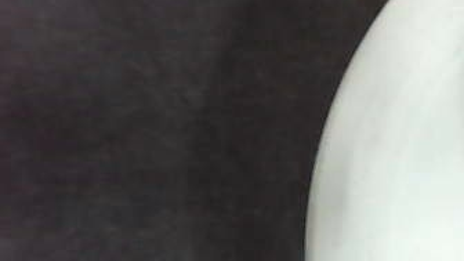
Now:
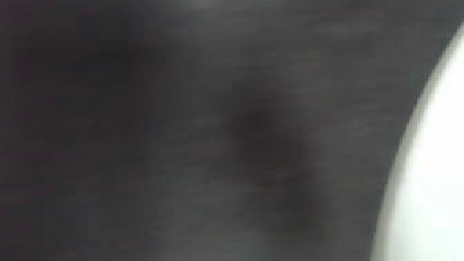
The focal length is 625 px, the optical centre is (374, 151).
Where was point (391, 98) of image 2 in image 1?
out of view
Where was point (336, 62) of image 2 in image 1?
out of view
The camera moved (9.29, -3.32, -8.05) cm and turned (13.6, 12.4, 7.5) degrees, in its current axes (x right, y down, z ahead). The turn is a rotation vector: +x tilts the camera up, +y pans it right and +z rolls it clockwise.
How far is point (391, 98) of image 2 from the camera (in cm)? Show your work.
In image 1: out of view, so can't triangulate
Estimated depth ≈ 33.6 cm
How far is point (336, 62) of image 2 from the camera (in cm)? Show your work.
In image 1: out of view, so can't triangulate
Estimated depth ≈ 33.0 cm
